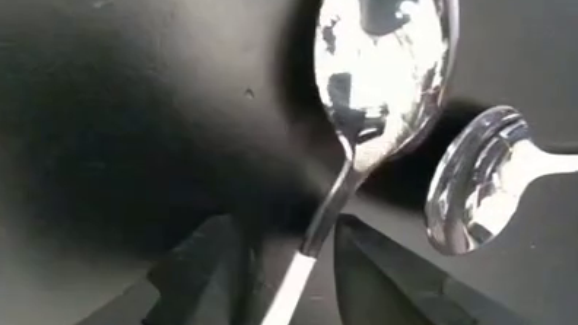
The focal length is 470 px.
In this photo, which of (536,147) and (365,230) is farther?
(536,147)

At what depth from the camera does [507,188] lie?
0.342 ft

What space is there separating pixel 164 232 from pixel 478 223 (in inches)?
2.55

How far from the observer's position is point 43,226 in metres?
0.09

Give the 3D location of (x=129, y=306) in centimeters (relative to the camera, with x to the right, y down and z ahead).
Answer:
(-2.1, 1.9, 6.1)

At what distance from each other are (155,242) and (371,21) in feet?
0.20

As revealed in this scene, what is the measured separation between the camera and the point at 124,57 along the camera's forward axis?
3.35 inches

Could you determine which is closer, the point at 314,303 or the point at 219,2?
the point at 219,2

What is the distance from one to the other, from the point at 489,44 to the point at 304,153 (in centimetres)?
5.1

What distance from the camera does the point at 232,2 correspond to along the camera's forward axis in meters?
0.09

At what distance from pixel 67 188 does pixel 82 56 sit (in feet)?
0.08

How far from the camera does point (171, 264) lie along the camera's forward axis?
0.07 metres

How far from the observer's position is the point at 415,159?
0.371 ft

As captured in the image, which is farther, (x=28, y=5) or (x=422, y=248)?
(x=422, y=248)

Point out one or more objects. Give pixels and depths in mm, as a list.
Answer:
- silver spoon (386,31): 87 mm

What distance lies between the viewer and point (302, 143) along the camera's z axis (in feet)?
0.34

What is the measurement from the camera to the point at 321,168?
0.11 meters

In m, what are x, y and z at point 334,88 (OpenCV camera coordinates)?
(0.008, -0.014, 0.088)
